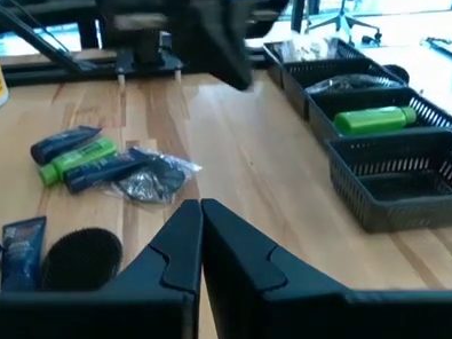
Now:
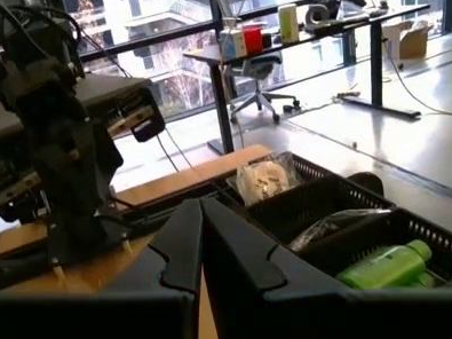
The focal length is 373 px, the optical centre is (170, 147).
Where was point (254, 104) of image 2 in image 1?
[333, 25]
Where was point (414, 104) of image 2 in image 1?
out of view
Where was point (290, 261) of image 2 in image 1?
on the gripper
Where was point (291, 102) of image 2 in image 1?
[373, 33]
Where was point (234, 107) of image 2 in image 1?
[310, 23]
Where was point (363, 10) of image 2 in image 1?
out of view
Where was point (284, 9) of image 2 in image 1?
out of view
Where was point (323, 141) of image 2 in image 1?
hidden
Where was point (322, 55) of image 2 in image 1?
out of view
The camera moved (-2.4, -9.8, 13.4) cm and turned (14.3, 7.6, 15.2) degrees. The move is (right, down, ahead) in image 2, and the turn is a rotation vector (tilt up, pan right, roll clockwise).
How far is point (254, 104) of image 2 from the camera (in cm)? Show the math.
Match in image 1: (333, 25)
Lens distortion: small
Corrected for the turn = (333, 25) rotated by (-14.3, -7.6, -15.2) degrees = (248, 96)
Shift in y = 96 − 104 = -8 px, too small to triangulate
Estimated depth ≈ 368.9 cm
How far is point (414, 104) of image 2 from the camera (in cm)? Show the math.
Match in image 1: out of view, so can't triangulate
Estimated depth ≈ 293.6 cm
